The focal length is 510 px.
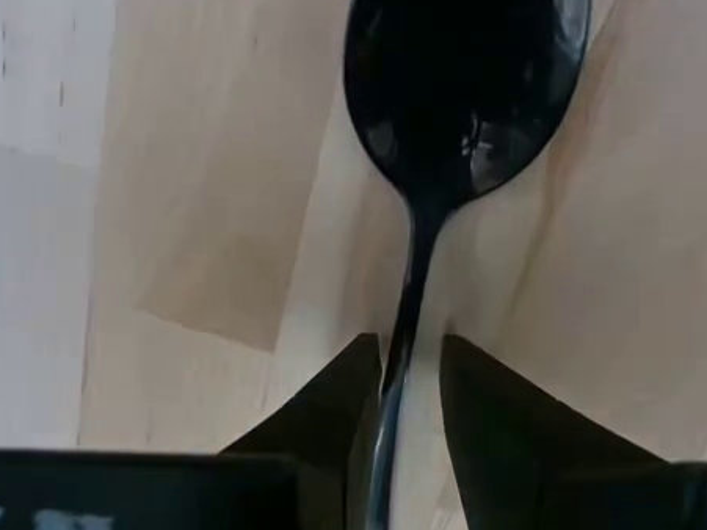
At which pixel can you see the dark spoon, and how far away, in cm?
[466, 79], 9.1 cm

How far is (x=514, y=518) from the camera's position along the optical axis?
6.6cm

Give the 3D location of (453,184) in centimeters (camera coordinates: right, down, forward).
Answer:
(1.9, -1.5, 9.6)

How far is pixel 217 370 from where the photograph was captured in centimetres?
12.1

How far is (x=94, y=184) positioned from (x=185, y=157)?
0.02 meters

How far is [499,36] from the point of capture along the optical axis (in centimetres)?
8.8

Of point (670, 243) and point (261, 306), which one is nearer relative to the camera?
point (670, 243)

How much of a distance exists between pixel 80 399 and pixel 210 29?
96 millimetres

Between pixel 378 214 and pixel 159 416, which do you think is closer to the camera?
pixel 378 214

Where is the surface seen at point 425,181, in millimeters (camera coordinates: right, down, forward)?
(14, -16, 97)

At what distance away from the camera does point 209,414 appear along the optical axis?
0.406 ft

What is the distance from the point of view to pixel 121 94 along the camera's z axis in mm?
109

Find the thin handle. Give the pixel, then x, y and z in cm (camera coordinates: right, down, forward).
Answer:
(405, 317), at (1.1, 1.1, 10.7)

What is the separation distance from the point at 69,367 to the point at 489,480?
10.7cm

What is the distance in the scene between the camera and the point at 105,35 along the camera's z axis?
106 millimetres

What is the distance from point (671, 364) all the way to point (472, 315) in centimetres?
4.0

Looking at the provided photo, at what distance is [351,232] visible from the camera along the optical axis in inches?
4.17

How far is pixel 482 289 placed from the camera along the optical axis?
0.339 ft
